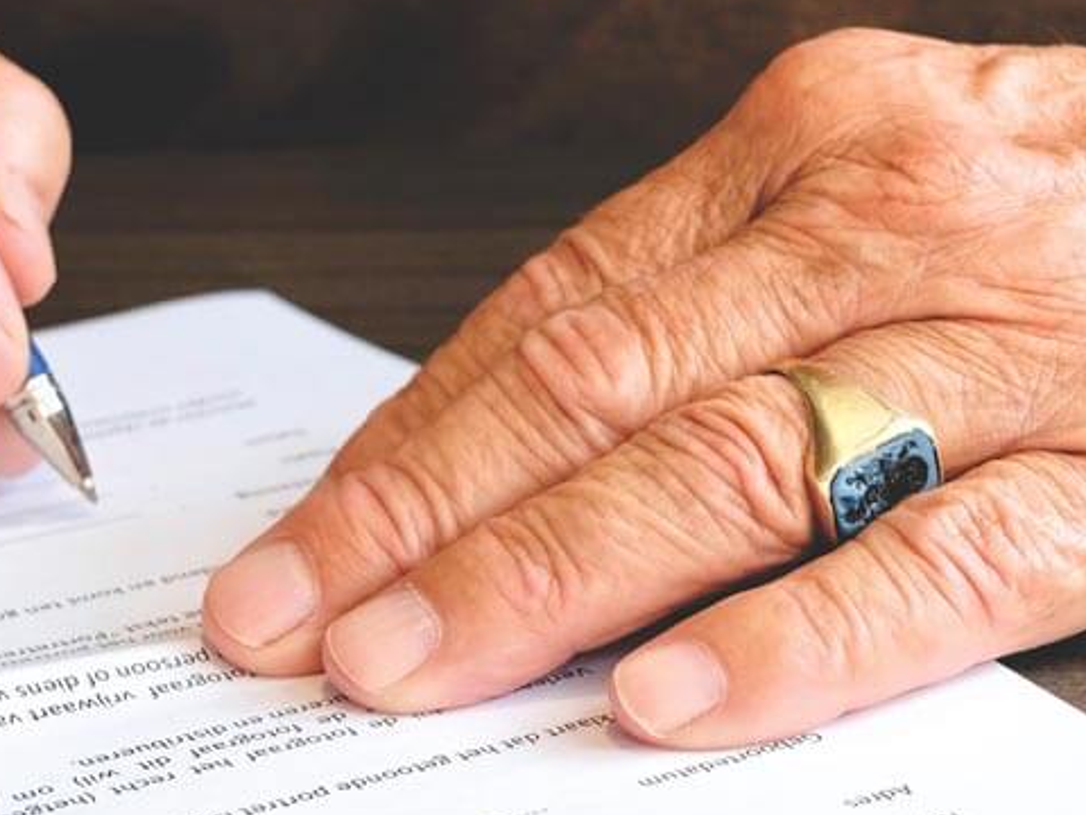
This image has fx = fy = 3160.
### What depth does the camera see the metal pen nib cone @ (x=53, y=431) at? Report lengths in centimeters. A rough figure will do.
37

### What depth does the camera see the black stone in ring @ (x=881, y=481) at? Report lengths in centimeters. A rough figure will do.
32

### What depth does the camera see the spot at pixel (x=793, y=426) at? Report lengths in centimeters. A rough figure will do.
32

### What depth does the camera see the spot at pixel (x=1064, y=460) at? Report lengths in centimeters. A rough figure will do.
32

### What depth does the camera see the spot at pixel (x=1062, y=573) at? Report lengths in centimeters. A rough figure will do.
31

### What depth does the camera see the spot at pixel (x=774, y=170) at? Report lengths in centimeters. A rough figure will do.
36

